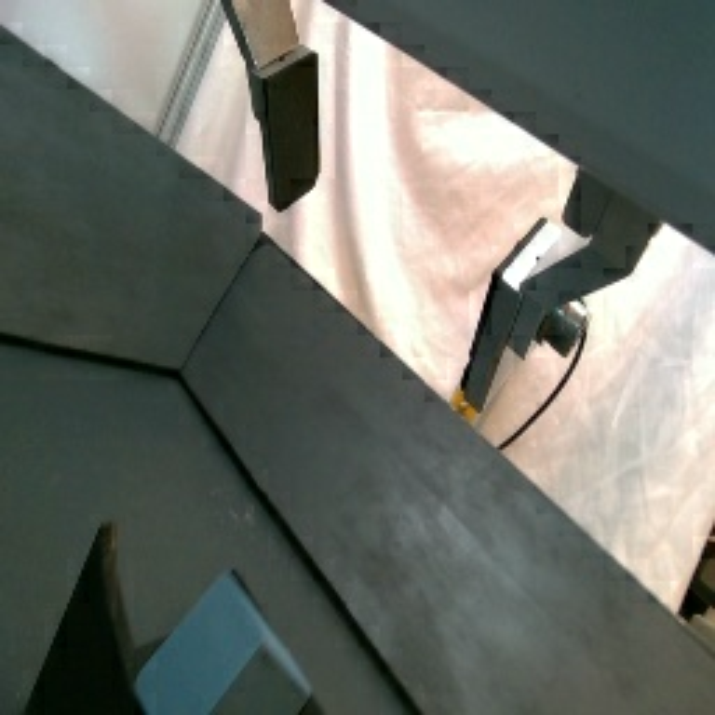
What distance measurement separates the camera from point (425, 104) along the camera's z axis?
2.210ft

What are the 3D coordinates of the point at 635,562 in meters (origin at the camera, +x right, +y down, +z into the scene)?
(0.265, 0.141, 0.400)

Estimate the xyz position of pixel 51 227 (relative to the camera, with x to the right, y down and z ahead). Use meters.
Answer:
(-0.271, -0.091, 0.394)

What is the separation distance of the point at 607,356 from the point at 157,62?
930mm

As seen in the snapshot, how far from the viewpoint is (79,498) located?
0.953 ft

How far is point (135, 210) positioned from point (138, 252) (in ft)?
0.12

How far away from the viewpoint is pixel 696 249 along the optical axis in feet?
1.49

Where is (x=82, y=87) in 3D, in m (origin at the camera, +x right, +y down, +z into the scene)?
(-0.267, -0.205, 0.433)

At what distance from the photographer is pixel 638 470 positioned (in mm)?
418

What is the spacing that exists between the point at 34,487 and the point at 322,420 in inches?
10.15

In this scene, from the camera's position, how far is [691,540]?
0.39m

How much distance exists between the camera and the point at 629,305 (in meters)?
0.49

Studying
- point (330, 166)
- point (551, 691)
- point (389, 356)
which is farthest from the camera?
point (330, 166)

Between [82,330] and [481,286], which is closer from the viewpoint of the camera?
[82,330]

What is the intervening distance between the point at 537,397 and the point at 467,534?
0.21m

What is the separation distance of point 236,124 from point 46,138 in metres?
0.50

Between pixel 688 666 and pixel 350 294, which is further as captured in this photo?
pixel 350 294

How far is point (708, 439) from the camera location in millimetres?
390

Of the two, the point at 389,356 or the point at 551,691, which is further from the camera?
the point at 389,356

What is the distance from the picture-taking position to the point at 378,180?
69.5 cm

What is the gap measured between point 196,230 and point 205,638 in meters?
0.46

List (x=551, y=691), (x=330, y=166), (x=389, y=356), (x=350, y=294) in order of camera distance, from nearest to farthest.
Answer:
(x=551, y=691) → (x=389, y=356) → (x=350, y=294) → (x=330, y=166)

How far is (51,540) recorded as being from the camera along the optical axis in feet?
0.84
